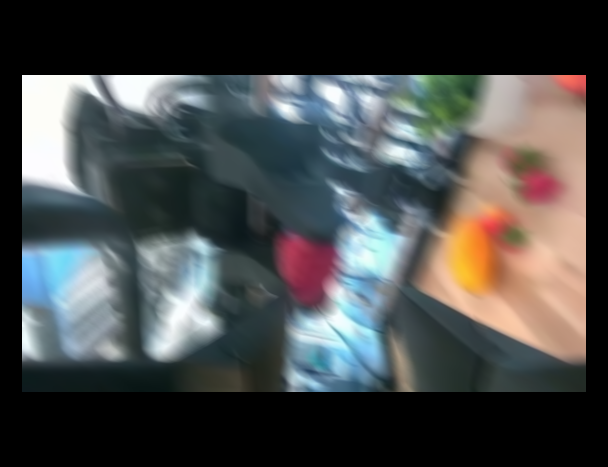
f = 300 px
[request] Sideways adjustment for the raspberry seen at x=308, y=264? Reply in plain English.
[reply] Centering the tool tip on the raspberry seen at x=308, y=264 calls for a sideways translation of 1.4 cm to the left.
